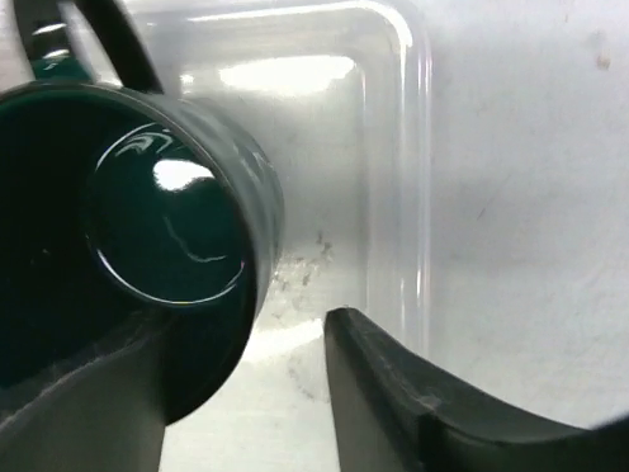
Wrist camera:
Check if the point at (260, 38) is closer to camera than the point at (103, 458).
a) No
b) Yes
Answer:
a
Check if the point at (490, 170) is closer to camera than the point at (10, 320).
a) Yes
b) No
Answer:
b
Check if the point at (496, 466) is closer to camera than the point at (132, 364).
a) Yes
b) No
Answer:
a
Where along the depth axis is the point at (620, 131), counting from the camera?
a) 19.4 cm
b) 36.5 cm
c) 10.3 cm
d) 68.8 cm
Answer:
a
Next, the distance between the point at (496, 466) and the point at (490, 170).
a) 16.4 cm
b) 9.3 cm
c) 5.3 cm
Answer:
a
